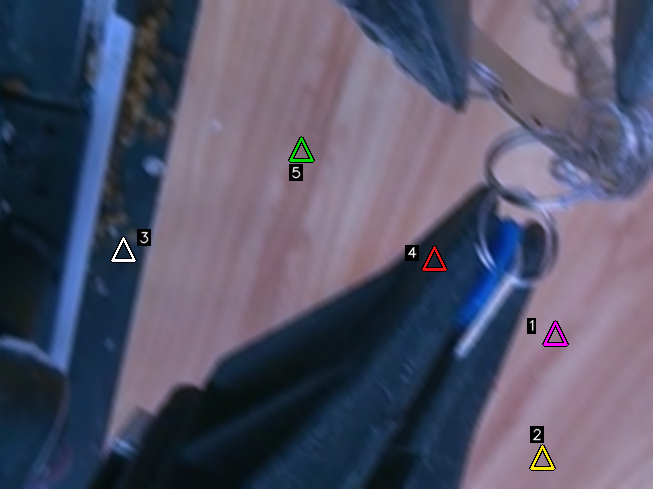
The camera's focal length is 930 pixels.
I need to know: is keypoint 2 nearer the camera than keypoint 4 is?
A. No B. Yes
A.
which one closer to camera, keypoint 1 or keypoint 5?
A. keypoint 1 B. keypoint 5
B.
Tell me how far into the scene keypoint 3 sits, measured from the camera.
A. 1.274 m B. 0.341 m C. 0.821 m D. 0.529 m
D.
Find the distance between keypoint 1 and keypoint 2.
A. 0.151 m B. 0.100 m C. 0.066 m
A.
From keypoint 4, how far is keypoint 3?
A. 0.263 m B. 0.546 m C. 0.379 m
C.
